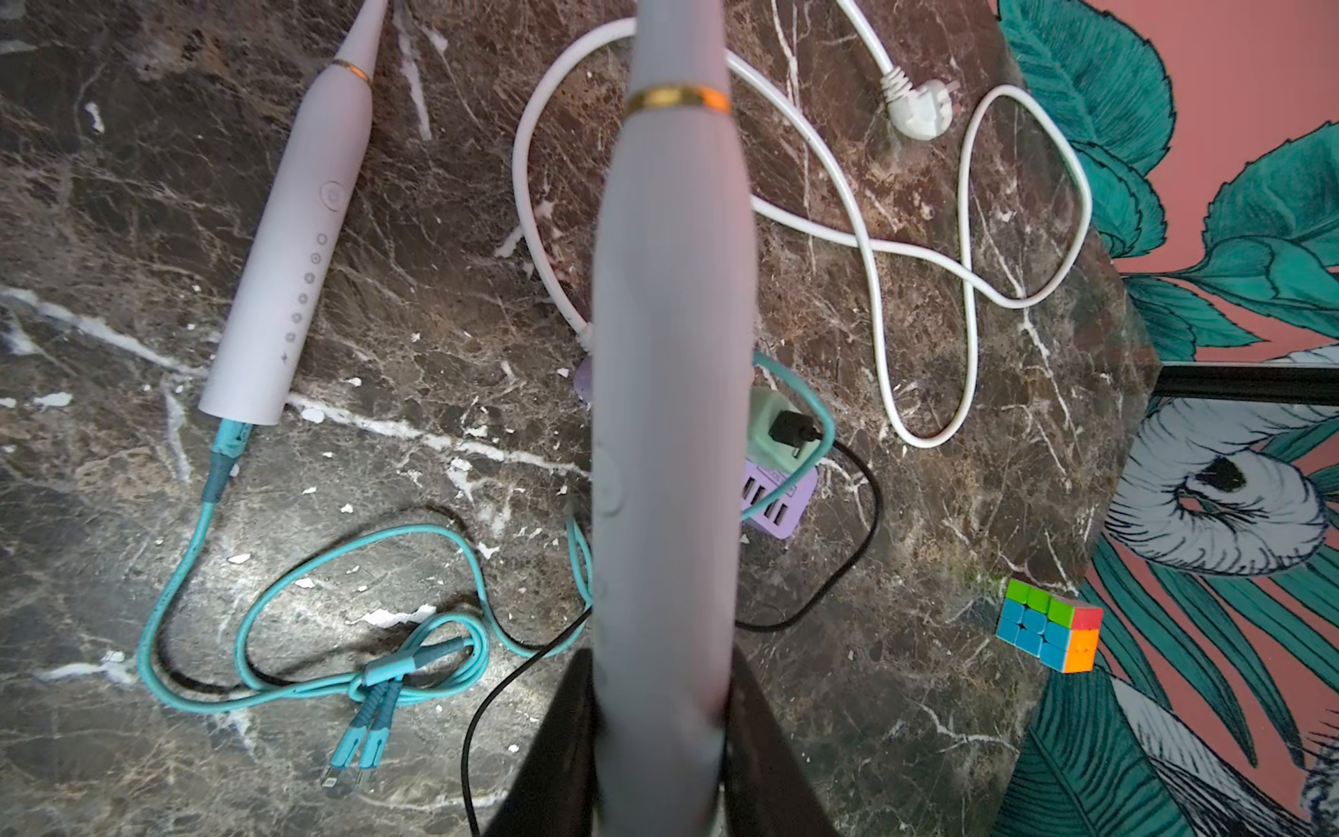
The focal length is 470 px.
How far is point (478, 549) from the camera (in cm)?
23.6
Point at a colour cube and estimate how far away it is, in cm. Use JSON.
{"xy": [1048, 626], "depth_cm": 42.4}
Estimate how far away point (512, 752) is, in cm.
25.2
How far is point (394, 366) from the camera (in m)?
0.213
